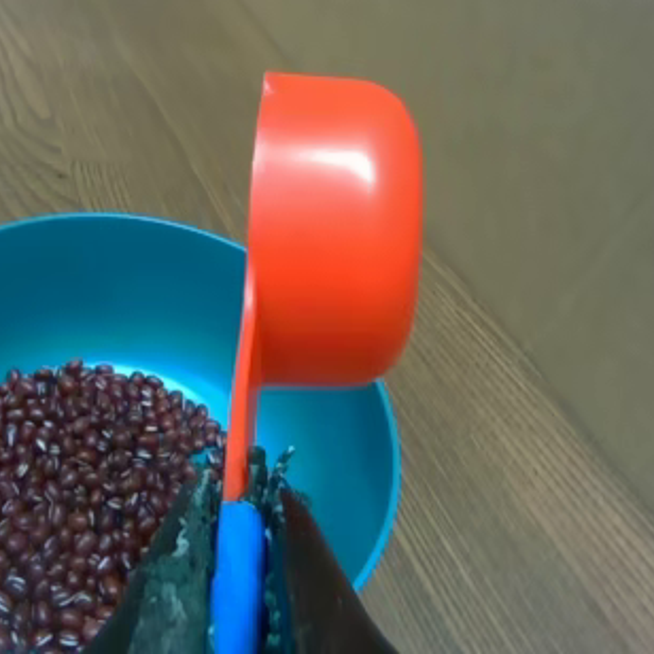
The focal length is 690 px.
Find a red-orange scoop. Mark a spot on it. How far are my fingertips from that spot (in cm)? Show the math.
Where the fingertips would meet: pixel (258, 522), depth ≈ 9.5 cm
Red-orange scoop: pixel (328, 228), depth ≈ 11.3 cm
Ahead = object depth - fingertip depth = 11.3 - 9.5 = 1.8 cm
Right of the fingertips ≈ 1.1 cm
Down from the fingertips ≈ -4.1 cm
Straight-line distance = √(ahead² + right² + down²) = √(1.8² + 1.1² + (-4.1)²) = 4.6 cm
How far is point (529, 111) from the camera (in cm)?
43.6
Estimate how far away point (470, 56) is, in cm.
47.7
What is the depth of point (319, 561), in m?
0.070
